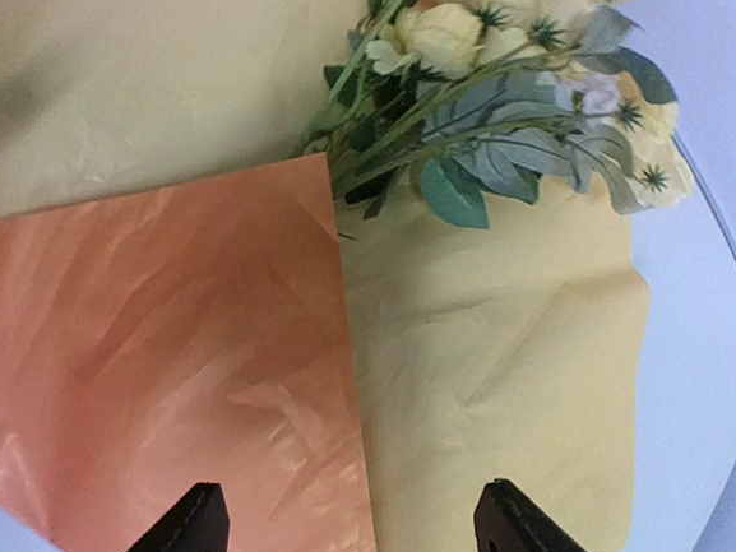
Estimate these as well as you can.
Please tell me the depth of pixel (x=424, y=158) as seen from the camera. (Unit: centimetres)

Estimated at 19.0 centimetres.

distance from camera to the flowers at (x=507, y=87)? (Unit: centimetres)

The flowers at (x=507, y=87) sits about 18.8 centimetres away.

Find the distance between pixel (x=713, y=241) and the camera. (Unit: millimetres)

Estimated at 345 millimetres.

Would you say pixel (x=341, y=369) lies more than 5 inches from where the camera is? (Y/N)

Y.

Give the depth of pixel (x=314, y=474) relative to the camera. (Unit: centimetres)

The depth is 19.8 centimetres.

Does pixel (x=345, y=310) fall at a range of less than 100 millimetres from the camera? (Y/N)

N.

